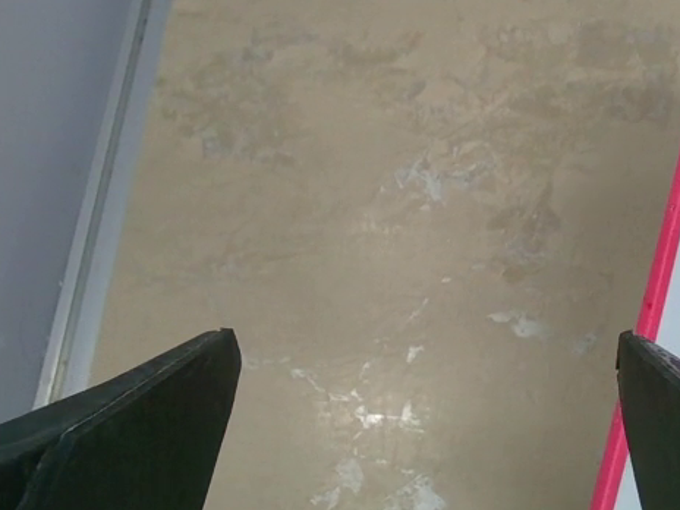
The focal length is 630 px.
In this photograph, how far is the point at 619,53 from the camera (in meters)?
0.424

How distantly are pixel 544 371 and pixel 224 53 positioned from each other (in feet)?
1.103

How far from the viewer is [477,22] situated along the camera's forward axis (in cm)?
45.9

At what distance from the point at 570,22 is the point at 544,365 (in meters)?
0.254

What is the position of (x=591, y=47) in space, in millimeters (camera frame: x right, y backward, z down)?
(182, -431, -151)

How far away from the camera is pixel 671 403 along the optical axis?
0.331 ft

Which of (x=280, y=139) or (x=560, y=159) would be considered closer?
(x=560, y=159)

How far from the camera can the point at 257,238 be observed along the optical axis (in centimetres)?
45.1

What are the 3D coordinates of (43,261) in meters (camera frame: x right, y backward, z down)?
(-0.215, -0.511, 0.004)

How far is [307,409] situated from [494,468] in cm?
12.2

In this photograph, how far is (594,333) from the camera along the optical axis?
1.229 feet

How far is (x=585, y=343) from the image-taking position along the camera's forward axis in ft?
1.227

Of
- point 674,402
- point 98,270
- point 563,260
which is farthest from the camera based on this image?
point 98,270

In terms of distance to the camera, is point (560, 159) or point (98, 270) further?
point (98, 270)

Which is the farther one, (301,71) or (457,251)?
(301,71)

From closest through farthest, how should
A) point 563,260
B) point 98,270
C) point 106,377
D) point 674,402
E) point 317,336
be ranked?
point 674,402, point 563,260, point 317,336, point 106,377, point 98,270

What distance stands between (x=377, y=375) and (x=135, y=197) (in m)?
0.221

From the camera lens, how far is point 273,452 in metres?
0.405

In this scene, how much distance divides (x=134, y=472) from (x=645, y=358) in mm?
94

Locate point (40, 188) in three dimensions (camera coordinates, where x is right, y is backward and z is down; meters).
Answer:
(-0.216, -0.507, -0.049)

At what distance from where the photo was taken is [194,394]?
0.431ft

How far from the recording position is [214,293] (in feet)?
1.462

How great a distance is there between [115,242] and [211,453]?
14.60 inches
